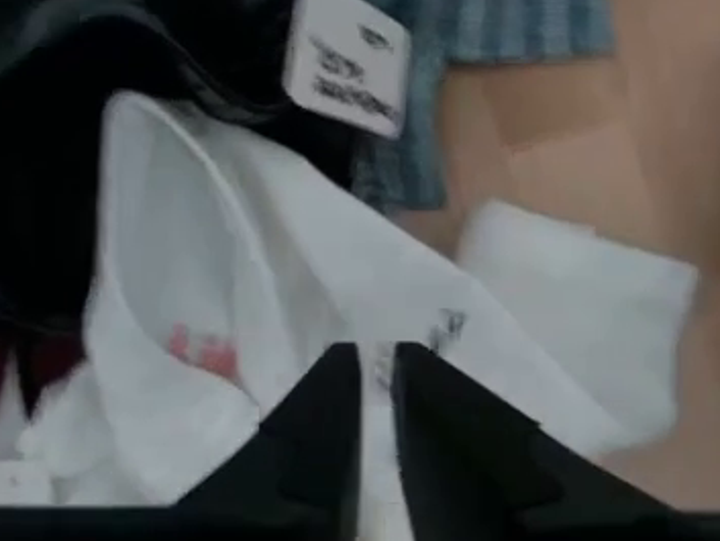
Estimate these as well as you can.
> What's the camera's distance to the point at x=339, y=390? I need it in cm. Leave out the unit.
8.4
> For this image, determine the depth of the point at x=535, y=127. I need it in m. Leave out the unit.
0.248
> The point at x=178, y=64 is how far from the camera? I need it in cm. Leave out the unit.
17.7
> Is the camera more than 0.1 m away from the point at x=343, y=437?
no
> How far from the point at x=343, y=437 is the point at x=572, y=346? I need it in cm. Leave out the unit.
17.0
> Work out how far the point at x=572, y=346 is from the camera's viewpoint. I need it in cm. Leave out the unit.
22.6
